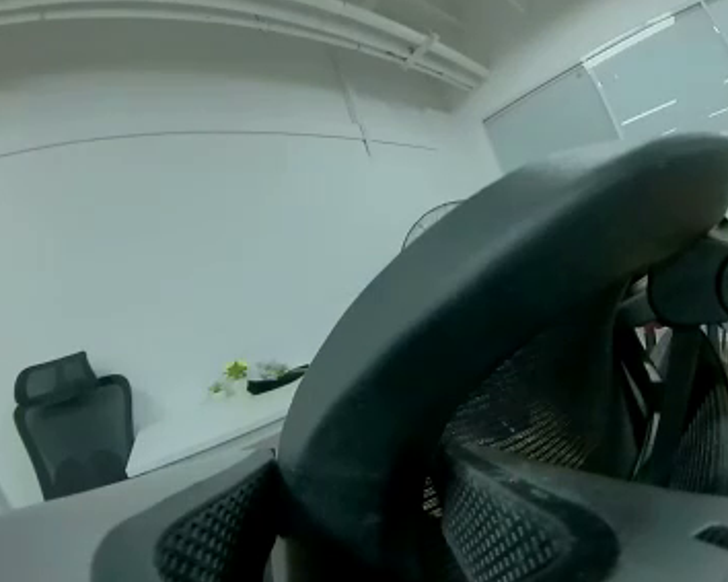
### I'd like to know which is nearer the camera: the point at (105, 142) or the point at (225, 120).
The nearer one is the point at (105, 142).

### Distance, the point at (105, 142) to the point at (393, 227)?
Straight line: 1.98 m.

### Using depth, how far is the point at (225, 120) from the point at (163, 323)?
Just about 1.33 m.

### What's the length of the vector from the point at (437, 124) to the point at (79, 389)?
Straight line: 3.69 m.

